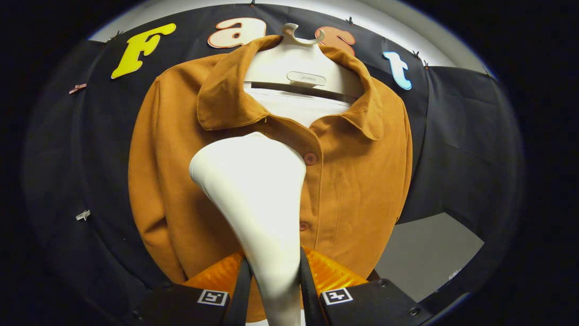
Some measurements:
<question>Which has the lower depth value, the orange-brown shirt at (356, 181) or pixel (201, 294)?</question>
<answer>Going with pixel (201, 294).</answer>
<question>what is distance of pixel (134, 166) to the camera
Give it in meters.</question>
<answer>Depth: 0.144 m.</answer>
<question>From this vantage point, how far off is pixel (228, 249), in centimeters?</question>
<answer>17.5 cm.</answer>
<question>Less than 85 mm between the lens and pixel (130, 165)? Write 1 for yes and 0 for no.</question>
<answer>0</answer>
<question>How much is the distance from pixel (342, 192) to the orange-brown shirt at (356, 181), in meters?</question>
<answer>roughly 0.025 m</answer>
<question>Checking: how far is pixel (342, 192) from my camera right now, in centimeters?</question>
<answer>20.3 cm, roughly.</answer>
